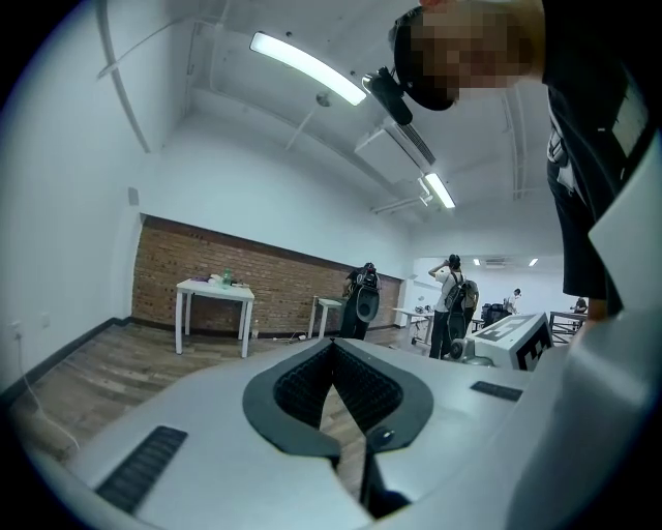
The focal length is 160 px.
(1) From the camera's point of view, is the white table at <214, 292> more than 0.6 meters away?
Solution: Yes
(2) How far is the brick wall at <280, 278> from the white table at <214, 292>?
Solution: 1.08 meters
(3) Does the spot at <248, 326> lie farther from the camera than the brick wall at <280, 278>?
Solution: No
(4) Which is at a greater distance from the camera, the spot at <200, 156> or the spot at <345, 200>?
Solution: The spot at <345, 200>
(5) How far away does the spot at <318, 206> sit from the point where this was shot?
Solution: 2.61 meters
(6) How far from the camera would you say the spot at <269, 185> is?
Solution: 2.13 meters
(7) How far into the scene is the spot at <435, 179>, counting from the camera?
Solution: 2.04 meters
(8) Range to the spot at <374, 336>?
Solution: 3.13 meters
